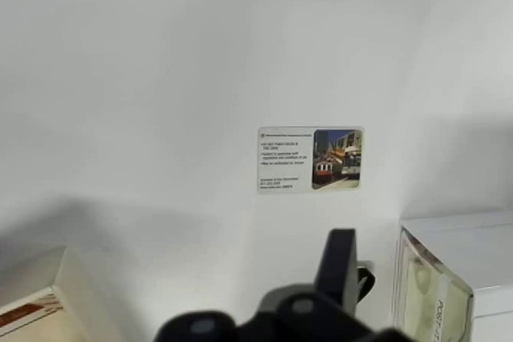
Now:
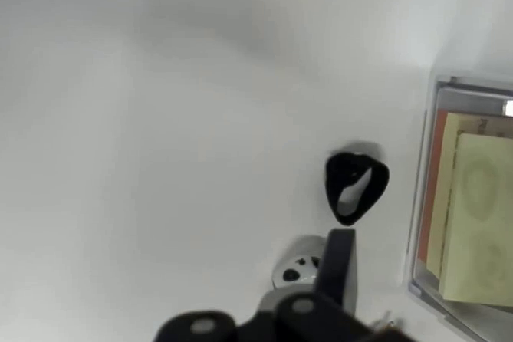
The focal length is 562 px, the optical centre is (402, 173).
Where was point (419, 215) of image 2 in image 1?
[398, 295]
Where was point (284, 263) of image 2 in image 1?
hidden
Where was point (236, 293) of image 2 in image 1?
hidden
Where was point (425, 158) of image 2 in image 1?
[399, 265]
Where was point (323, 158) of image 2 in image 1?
hidden
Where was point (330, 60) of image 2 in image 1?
[341, 226]
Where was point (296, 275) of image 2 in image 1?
hidden
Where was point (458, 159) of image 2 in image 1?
[408, 277]
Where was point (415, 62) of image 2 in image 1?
[390, 217]
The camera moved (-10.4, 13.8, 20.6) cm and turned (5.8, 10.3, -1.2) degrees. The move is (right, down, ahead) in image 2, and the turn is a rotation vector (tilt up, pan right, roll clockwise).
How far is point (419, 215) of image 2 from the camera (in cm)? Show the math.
Match in image 1: (398, 295)
Lens distortion: small
With the camera's turn undone = (398, 295) rotated by (-5.8, -10.3, 1.2) degrees = (291, 358)
Parallax in y = 358 - 215 = 143 px
Pixels from centre = 358 - 173 = 185 px
Depth = (focal length * move down - pixels from centre * move ahead) / parallax = (562 * 13.8 - 185 * 20.6) / 143 = (7755.6 - 3811) / 143 = 3944.6 / 143 = 27.6 cm
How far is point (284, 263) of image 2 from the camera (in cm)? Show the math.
Match in image 1: hidden, so can't triangulate
Depth by eye: about 24.8 cm
